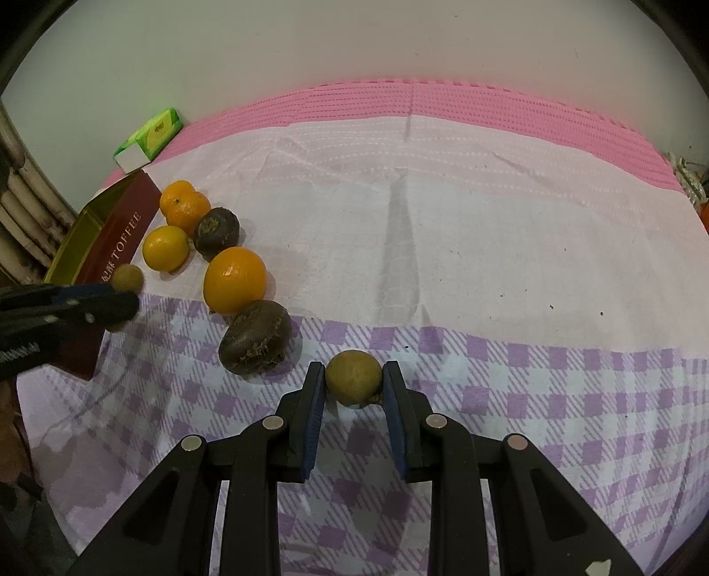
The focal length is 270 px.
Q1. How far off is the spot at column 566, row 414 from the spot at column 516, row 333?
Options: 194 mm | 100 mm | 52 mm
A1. 52 mm

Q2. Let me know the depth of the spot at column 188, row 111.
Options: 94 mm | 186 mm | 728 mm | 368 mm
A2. 368 mm

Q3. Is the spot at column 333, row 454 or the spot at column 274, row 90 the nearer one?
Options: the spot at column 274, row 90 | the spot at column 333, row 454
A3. the spot at column 333, row 454

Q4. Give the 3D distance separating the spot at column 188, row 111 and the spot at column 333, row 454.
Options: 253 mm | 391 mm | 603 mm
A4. 603 mm

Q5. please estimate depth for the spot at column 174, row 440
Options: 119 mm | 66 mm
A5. 119 mm

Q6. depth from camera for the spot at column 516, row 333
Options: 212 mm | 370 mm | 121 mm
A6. 121 mm

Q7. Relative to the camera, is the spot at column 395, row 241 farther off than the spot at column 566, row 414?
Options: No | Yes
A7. Yes

